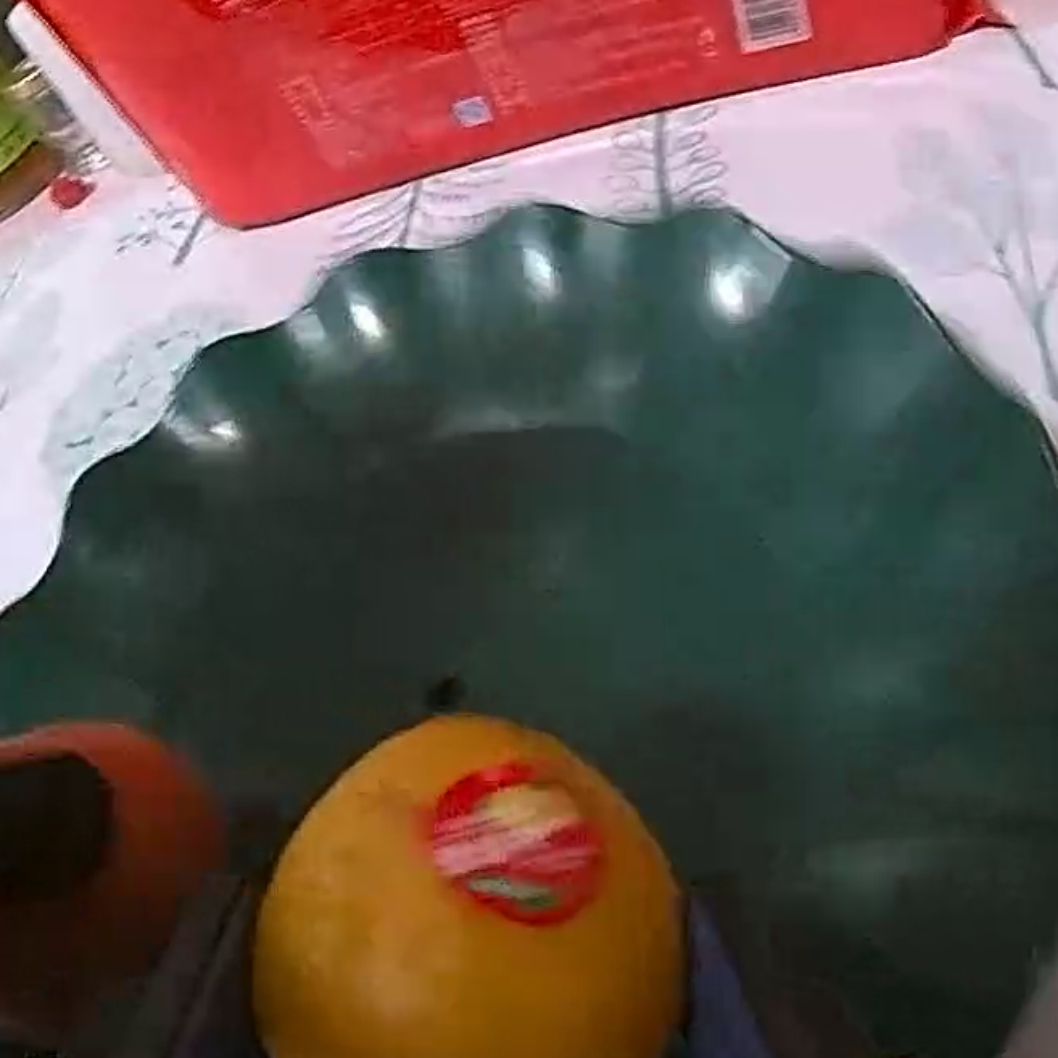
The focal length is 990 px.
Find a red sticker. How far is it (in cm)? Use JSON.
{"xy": [517, 849], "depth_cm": 9.8}
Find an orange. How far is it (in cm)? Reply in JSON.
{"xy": [472, 921], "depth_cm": 9.2}
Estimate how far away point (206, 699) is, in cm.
21.8
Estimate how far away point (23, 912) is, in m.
0.133
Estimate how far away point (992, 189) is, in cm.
21.8
